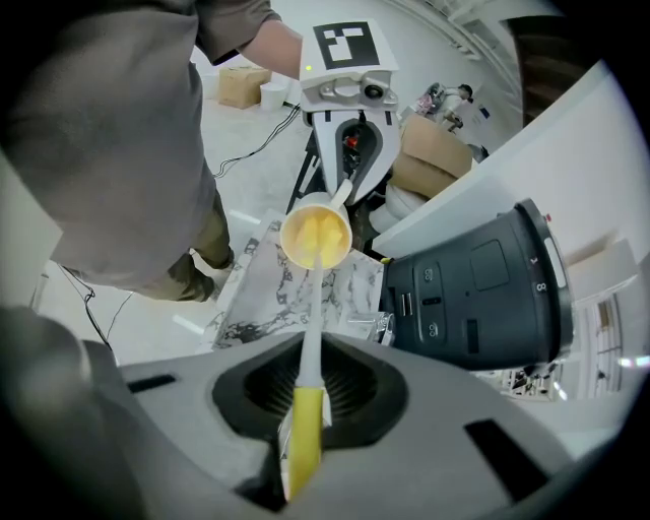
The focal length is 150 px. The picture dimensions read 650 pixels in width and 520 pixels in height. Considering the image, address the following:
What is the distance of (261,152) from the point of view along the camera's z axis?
1468mm

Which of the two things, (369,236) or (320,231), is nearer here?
(320,231)

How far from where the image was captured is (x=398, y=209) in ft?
3.289

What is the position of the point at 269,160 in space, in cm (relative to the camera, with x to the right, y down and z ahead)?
(-51.9, -107.0, 146.6)

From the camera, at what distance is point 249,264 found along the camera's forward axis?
39.1cm

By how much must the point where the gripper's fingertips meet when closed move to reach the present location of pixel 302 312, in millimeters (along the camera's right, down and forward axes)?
(-51, 149, 454)

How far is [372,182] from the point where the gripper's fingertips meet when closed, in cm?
15.7

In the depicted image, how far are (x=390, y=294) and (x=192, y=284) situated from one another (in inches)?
36.88

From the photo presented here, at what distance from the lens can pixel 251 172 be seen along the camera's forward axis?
134.3cm

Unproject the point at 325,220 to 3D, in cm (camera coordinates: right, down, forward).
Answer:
(0.9, -4.4, 17.5)

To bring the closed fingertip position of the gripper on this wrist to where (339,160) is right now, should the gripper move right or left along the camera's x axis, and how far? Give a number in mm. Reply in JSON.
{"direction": "right", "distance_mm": 30}

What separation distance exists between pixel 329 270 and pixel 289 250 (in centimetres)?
48.8

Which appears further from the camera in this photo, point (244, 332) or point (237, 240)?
point (237, 240)

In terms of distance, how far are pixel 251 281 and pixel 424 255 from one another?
75.8 centimetres

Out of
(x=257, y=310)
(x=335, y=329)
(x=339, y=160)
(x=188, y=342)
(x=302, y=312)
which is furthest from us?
(x=188, y=342)

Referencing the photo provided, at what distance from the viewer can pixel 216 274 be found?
964mm

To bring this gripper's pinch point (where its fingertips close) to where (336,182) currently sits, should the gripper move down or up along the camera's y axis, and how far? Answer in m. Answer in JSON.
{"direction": "up", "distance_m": 0.135}

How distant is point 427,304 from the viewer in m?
0.547

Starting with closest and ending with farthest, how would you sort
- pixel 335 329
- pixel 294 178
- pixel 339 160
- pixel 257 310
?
pixel 339 160, pixel 335 329, pixel 257 310, pixel 294 178

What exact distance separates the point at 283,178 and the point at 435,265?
1495mm

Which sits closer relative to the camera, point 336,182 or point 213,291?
point 336,182

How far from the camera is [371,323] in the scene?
36.1 cm

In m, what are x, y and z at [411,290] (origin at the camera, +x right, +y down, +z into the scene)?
(0.438, 0.148, 0.637)

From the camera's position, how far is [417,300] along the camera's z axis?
59.4cm

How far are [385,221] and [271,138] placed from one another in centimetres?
171.5

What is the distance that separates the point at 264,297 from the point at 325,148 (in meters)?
0.499

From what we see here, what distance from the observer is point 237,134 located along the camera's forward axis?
4.732 feet
